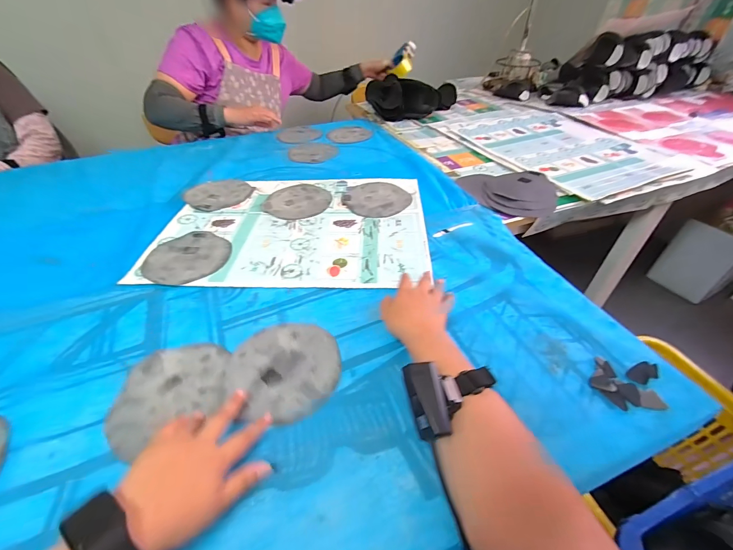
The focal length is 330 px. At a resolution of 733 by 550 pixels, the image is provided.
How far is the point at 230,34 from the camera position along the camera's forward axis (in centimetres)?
110.7

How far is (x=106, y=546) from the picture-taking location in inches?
8.85

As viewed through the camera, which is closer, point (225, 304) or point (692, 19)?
point (225, 304)

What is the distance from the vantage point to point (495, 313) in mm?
499

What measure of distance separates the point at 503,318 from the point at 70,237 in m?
0.865

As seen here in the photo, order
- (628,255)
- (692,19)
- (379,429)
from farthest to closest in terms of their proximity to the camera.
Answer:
1. (692,19)
2. (628,255)
3. (379,429)

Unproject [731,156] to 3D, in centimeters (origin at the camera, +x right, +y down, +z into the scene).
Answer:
(105.8, -34.3, 95.0)

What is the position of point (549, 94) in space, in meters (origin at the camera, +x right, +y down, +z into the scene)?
(0.835, -0.822, 1.491)

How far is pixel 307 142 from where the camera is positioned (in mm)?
1100

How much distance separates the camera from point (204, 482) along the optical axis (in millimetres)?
288

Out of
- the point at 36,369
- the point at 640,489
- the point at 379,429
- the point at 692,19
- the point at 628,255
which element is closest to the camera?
the point at 379,429

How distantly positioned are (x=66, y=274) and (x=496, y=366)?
75.9 centimetres

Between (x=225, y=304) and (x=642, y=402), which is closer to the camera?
(x=642, y=402)

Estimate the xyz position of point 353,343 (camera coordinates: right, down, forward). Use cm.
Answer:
(-1.8, 9.6, 45.9)

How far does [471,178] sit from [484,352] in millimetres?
558

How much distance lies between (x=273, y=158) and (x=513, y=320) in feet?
2.742

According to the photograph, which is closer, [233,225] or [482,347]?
[482,347]

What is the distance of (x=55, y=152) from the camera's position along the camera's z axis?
1.274 meters

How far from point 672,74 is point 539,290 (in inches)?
68.06

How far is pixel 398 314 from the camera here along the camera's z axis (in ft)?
1.463

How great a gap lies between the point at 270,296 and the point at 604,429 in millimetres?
480

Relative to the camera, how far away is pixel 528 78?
160.1 cm

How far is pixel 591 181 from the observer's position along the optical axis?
2.650 ft
